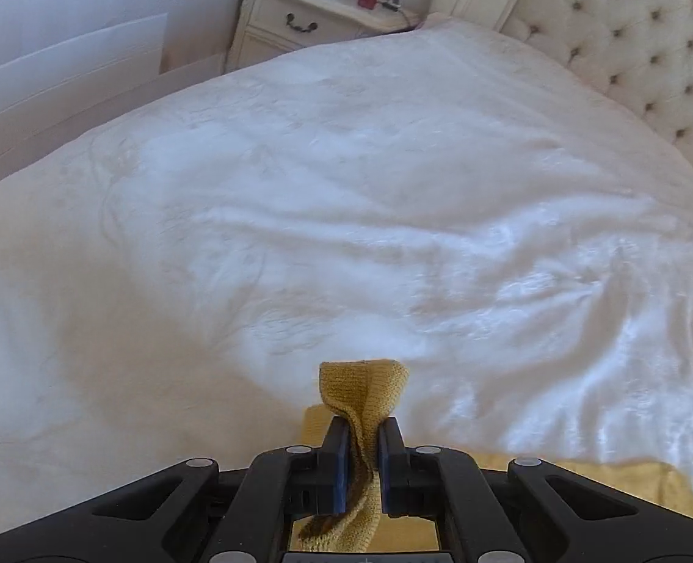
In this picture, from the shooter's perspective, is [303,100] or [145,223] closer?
[145,223]

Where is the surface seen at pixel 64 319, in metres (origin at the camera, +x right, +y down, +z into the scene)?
(-0.166, 0.018, 0.231)

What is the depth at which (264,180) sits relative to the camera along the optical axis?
1.216 feet

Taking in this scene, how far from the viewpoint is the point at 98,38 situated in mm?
884

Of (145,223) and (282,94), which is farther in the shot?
(282,94)

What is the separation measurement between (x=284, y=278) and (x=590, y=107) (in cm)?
107.1

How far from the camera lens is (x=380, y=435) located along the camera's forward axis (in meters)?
0.121

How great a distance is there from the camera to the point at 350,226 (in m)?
0.387

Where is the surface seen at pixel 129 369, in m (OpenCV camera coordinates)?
(-0.125, 0.048, 0.237)

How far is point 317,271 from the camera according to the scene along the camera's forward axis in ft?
1.097

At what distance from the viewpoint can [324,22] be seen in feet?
4.127

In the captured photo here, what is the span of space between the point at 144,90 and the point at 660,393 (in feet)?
4.534

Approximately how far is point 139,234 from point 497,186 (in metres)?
0.426

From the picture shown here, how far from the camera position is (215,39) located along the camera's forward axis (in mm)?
1309

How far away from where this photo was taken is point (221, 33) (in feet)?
4.327

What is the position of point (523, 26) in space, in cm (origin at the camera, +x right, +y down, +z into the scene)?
(57.2, -86.7, 127.1)

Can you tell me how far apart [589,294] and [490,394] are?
0.232m

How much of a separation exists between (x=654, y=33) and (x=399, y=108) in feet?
3.999

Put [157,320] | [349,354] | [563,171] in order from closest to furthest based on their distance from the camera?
[157,320]
[349,354]
[563,171]

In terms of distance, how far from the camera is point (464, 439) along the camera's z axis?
0.967 feet

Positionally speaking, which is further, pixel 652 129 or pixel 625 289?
pixel 652 129

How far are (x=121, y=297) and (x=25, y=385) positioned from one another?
8.2cm

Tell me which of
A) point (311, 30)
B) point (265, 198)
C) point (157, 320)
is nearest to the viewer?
point (157, 320)
